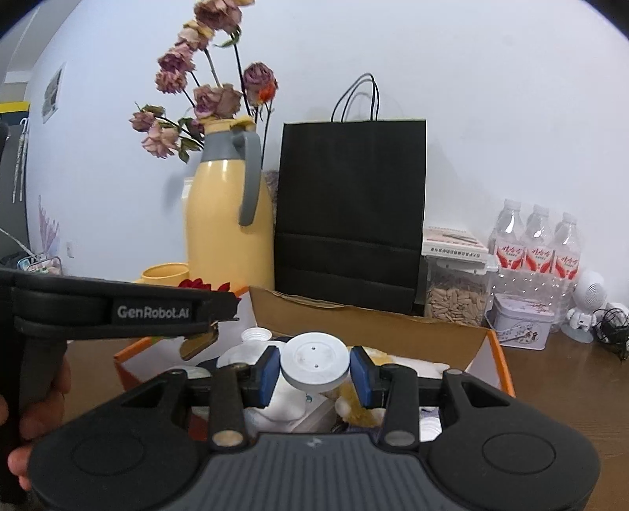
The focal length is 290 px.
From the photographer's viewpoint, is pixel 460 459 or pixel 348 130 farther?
pixel 348 130

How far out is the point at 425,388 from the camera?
0.292 feet

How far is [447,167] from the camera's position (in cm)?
47.4

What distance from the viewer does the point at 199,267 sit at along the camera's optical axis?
1.350ft

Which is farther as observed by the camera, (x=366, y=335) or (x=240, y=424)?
(x=366, y=335)

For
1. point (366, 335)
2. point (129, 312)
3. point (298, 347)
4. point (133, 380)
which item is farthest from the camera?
point (366, 335)

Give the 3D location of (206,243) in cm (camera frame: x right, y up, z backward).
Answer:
(-15.5, 5.6, -39.5)

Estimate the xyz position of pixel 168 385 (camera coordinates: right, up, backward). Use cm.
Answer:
(-4.5, -3.1, -7.8)

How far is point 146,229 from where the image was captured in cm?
82.7

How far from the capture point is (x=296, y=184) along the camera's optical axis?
487 mm

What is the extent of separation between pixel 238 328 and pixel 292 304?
0.268ft

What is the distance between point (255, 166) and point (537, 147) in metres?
0.507

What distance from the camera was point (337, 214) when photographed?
472 mm

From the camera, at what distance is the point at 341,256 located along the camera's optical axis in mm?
485

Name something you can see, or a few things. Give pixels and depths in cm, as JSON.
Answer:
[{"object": "white disc", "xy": [317, 360], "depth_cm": 14.0}]

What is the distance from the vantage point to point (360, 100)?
0.493 metres

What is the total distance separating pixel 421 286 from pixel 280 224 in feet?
0.889

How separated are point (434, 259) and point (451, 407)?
14.56 inches
